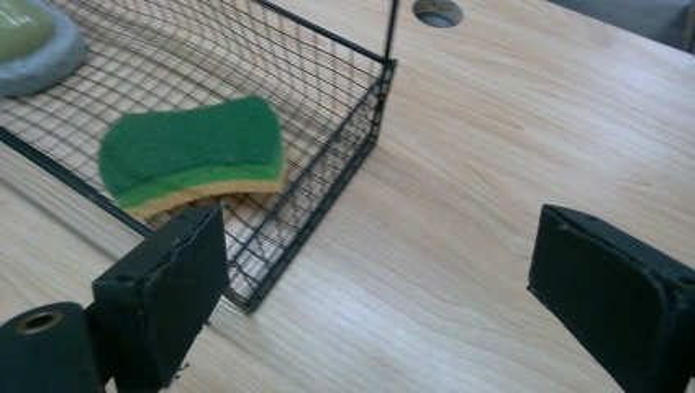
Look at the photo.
Pixel (361, 230) and pixel (399, 49): distance? (in centimetres) Just the number.
Answer: 17.4
Of pixel (399, 49) and pixel (222, 177), which has the smaller depth?
Answer: pixel (222, 177)
distance camera pixel (361, 230)
(in centimetres) Just the number.
Answer: 22.5
Along the viewing direction, how far away is pixel (215, 364)? (in centimetres) Just the number.
Answer: 18.4
What depth would a depth sensor at the camera report for pixel (138, 184)? (in centimetres) Just the number.
Answer: 18.1
